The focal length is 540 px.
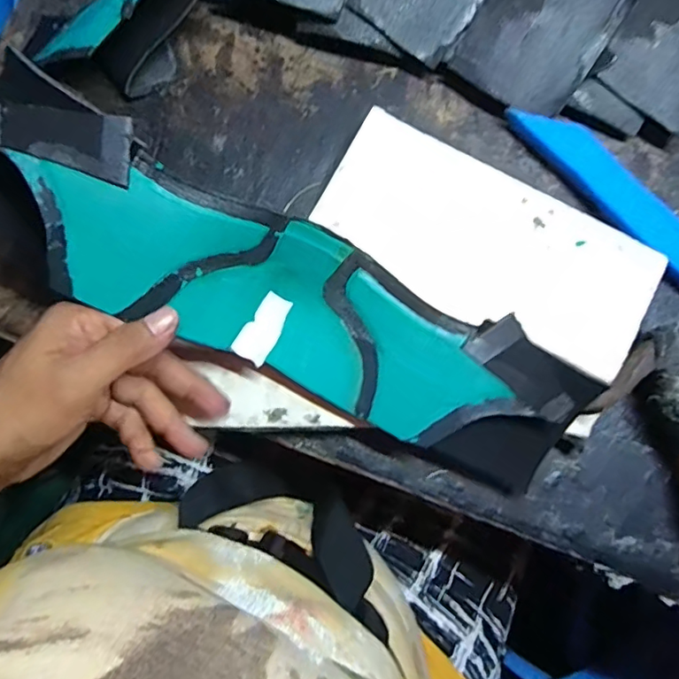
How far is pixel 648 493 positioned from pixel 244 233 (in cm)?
30.2

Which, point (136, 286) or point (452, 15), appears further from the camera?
point (452, 15)

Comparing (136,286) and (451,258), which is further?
(451,258)

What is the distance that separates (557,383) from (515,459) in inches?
2.43

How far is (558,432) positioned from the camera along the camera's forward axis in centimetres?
33.5

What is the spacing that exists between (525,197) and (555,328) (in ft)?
0.291

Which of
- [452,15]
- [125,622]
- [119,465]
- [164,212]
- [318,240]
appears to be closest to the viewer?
[125,622]

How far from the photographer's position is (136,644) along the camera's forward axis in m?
0.206

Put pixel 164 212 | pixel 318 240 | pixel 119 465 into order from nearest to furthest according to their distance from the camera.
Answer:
1. pixel 164 212
2. pixel 318 240
3. pixel 119 465

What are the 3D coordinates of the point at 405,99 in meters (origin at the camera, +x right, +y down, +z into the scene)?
(0.049, -0.179, 0.382)

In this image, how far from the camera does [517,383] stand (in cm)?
31.1

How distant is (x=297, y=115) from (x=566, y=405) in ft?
0.877

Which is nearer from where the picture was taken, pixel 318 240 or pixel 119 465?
pixel 318 240

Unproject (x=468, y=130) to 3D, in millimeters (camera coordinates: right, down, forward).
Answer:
(95, -154, 379)

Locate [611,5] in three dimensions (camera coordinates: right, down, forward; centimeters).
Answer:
(18.0, -22.1, 33.2)

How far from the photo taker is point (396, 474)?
355 mm

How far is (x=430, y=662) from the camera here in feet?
1.420

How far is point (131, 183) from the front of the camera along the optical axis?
25.4 centimetres

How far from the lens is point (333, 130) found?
380 mm

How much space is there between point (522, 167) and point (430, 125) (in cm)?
7.4

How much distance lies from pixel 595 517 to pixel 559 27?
32.1cm

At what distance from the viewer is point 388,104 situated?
1.253 feet

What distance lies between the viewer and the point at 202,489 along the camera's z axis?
367mm
